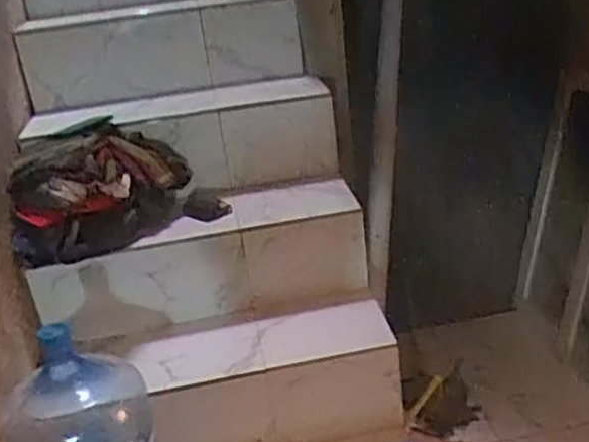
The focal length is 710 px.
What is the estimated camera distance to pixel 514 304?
242.3cm

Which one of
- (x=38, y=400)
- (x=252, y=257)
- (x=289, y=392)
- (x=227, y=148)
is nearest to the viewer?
(x=38, y=400)

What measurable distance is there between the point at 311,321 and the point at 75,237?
601mm

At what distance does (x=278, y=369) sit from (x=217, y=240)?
1.174ft

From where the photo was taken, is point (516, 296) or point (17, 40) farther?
point (516, 296)

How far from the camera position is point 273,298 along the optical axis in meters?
1.943

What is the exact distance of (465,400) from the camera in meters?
2.112

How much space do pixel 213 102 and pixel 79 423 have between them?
3.085 feet

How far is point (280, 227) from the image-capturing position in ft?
5.721

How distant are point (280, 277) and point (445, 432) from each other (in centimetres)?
60.7

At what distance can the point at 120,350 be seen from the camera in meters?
1.571

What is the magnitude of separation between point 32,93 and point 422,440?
1.461 meters

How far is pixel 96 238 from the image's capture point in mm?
1710

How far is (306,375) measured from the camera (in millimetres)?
1624

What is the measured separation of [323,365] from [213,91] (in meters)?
0.808

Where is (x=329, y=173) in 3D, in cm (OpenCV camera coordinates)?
(11.0, -15.1, 224.5)

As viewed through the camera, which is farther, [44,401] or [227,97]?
[227,97]

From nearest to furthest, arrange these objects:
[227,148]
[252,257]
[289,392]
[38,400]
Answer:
[38,400] → [289,392] → [252,257] → [227,148]

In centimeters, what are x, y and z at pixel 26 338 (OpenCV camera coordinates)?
(-61.7, 27.1, 168.3)

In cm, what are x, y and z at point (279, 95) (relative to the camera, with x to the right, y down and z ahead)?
(-3.8, -33.2, 189.7)

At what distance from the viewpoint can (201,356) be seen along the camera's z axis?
5.608ft

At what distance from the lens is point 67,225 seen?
1681 mm

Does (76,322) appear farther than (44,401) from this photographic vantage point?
Yes
